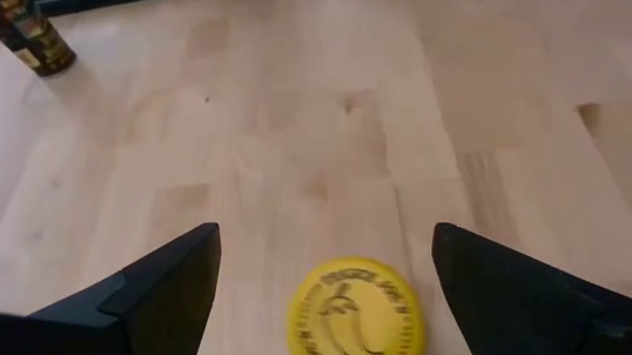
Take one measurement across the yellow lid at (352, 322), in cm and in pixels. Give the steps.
Real size ≈ 4.5 cm
Edge pixels: (288, 322), (423, 322)
Size in pixels = 423 - 288 = 135 px
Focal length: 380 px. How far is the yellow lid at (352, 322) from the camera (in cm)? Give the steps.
Distance from the camera = focal length × real size / size in pixels = 380 × 4.5 / 135 = 12.7 cm
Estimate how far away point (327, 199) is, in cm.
27.8
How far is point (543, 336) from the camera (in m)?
0.067
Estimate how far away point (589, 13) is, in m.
0.328
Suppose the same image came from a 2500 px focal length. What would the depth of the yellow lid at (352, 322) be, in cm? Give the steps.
Distance from the camera = focal length × real size / size in pixels = 2500 × 4.5 / 135 = 83.3 cm
